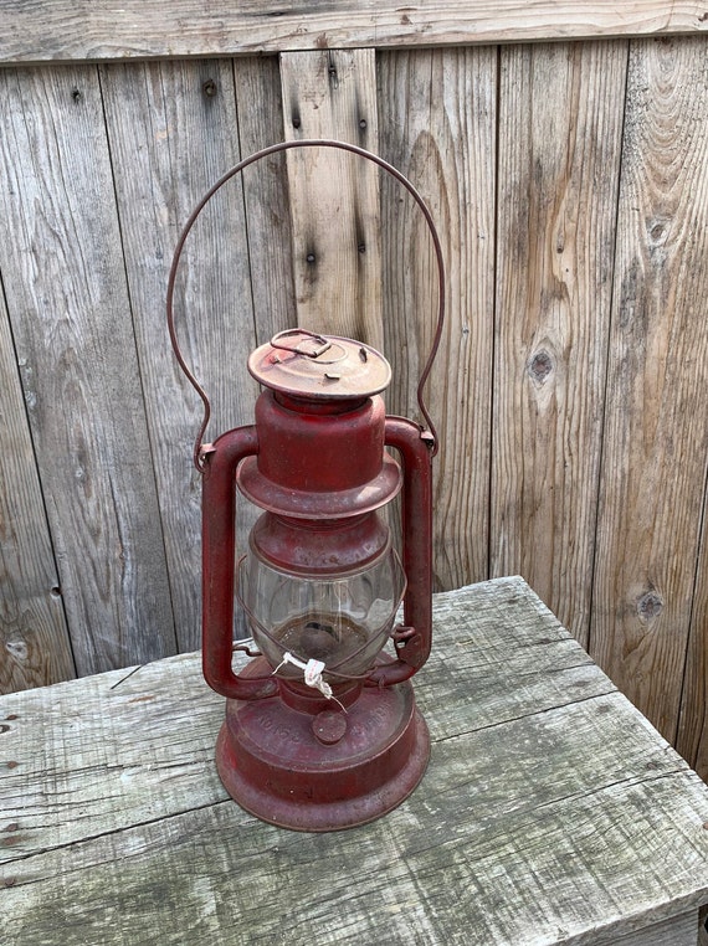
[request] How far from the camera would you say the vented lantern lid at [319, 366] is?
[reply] about 81.4 cm
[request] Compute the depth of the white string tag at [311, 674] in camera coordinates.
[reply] about 84.8 cm
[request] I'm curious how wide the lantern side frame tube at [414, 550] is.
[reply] about 1.8 cm
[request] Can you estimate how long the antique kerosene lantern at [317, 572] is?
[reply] about 43.6 cm
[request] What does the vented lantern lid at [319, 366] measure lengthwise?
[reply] about 8.4 cm
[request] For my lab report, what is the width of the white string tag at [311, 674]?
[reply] about 1.7 cm
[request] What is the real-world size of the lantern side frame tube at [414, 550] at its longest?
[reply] about 16.5 cm
